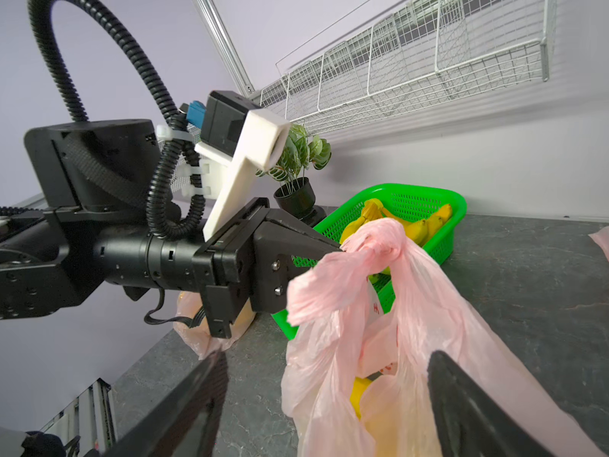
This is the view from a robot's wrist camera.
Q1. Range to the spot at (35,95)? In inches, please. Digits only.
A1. 21.8

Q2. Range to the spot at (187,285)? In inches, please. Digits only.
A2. 7.1

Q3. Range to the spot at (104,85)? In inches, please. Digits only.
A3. 24.4

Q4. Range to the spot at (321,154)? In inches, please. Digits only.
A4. 22.1

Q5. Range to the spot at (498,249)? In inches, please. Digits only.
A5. 16.8

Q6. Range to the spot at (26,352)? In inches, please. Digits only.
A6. 23.2

